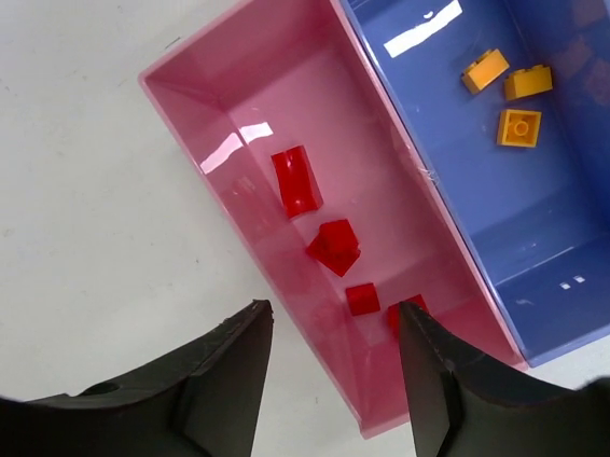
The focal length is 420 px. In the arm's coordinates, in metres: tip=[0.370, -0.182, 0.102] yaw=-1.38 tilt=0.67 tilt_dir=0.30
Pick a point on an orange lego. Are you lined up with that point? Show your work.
Orange lego: at (485, 70)
Spot straight below the gripper: (350, 262)
Offset right in the image ≈ 0.064 m
Offset up in the image ≈ 0.092 m
Image right, in the arm's axes = (cos(yaw), sin(yaw)) = (cos(-1.38), sin(-1.38)) = (0.190, -0.982)
Image up, in the arm's axes = (-sin(yaw), cos(yaw)) = (0.982, 0.190)
Move = offset right × image right + offset up × image up = 0.064 × (0.190, -0.982) + 0.092 × (0.982, 0.190) = (0.103, -0.045) m
Goal = tip + move = (0.370, -0.182) + (0.103, -0.045) = (0.473, -0.227) m
Distance to move = √(0.103² + (-0.045)²) = 0.112 m
Lined up (within 0.02 m)? 0.112 ≥ 0.02, so no
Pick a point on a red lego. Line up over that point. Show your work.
Red lego: at (300, 193)
Spot straight below the gripper: (350, 262)
Offset right in the image ≈ -0.025 m
Offset up in the image ≈ 0.036 m
Image right, in the arm's axes = (cos(yaw), sin(yaw)) = (cos(-1.38), sin(-1.38)) = (0.190, -0.982)
Image up, in the arm's axes = (-sin(yaw), cos(yaw)) = (0.982, 0.190)
Move = offset right × image right + offset up × image up = -0.025 × (0.190, -0.982) + 0.036 × (0.982, 0.190) = (0.031, 0.031) m
Goal = tip + move = (0.370, -0.182) + (0.031, 0.031) = (0.401, -0.151) m
Distance to move = √(0.031² + 0.031²) = 0.044 m
Lined up before the move (within 0.02 m)? 0.044 ≥ 0.02, so no
